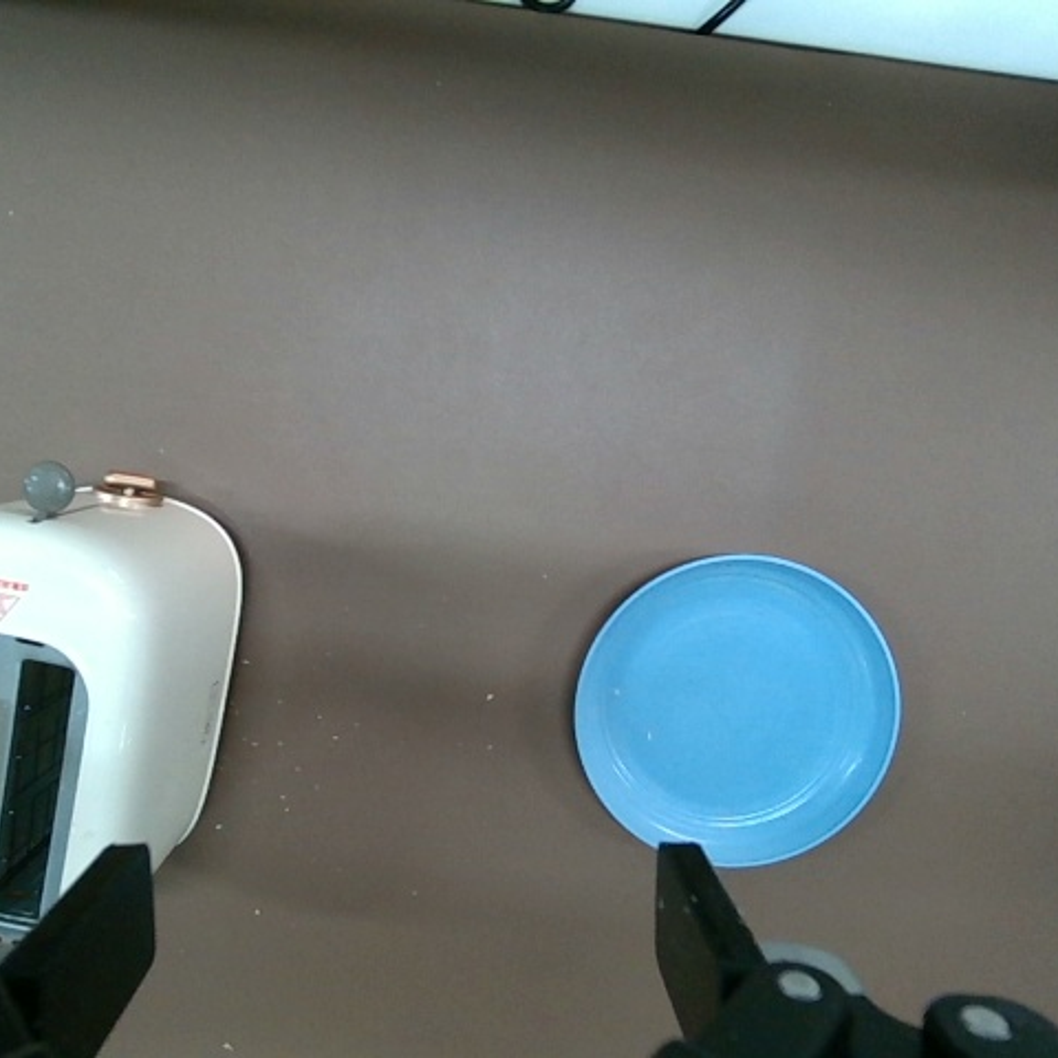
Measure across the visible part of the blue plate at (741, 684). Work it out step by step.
Physical span ≈ 19.7 cm
Edges: (588, 659), (892, 758)
Span in the image = √((892 − 588)² + (758 − 659)²) = 320 px
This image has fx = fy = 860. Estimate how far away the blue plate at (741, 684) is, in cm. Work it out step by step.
Depth = focal length × physical span / span in the image = 860 × 19.7 / 320 = 52.9 cm
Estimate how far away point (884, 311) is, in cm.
51.7
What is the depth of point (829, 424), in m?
0.524
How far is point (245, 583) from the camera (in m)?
0.539
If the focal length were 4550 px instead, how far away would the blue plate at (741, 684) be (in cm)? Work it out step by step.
Depth = focal length × physical span / span in the image = 4550 × 19.7 / 320 = 280.1 cm
